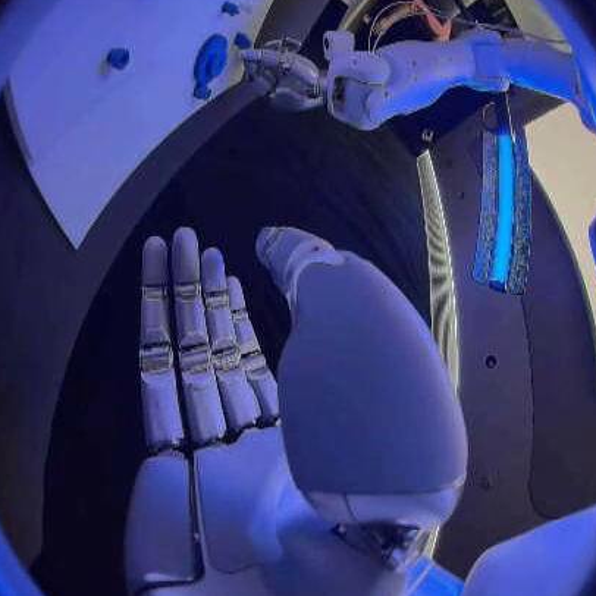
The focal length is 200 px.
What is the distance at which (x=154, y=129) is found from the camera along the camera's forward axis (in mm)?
181

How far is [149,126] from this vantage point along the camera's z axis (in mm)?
167

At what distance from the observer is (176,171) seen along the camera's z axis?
1.012 ft

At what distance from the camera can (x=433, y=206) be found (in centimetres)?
181.7

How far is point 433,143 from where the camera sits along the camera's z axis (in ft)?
6.785
